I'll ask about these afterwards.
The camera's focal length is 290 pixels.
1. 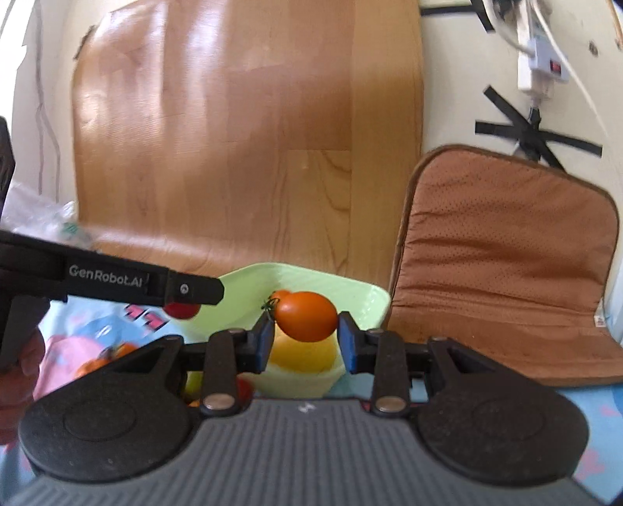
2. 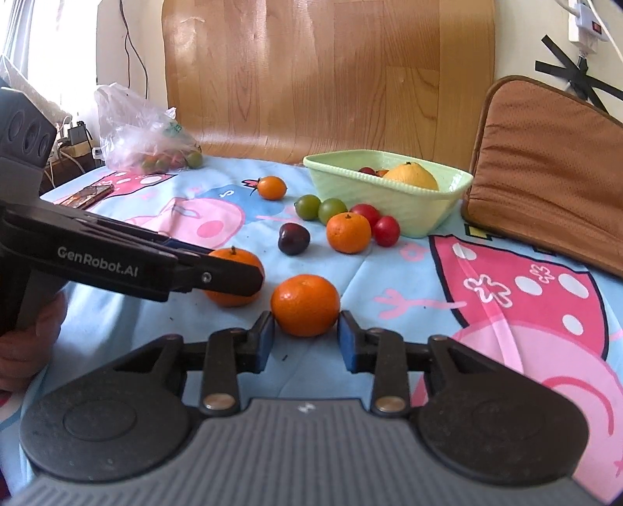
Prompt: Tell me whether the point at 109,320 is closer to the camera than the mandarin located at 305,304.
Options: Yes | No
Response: No

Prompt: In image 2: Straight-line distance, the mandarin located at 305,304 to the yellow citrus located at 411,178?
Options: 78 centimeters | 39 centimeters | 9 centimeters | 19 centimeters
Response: 19 centimeters

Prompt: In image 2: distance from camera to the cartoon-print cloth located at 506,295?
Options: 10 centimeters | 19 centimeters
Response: 19 centimeters

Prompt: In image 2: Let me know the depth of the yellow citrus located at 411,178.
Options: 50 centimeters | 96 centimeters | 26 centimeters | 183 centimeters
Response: 26 centimeters

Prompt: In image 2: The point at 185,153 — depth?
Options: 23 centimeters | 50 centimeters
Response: 50 centimeters

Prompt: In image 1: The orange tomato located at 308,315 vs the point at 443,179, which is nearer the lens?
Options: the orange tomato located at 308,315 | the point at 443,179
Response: the orange tomato located at 308,315

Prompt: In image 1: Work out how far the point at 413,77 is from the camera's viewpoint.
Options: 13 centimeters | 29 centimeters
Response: 29 centimeters

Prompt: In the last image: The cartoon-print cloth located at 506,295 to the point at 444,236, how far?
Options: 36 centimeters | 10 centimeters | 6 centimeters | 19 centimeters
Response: 10 centimeters

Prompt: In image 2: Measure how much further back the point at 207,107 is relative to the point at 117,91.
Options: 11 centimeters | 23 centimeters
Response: 23 centimeters

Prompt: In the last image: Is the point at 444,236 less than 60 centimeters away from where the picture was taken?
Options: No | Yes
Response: Yes

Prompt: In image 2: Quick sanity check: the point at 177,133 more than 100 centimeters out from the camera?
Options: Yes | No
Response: No

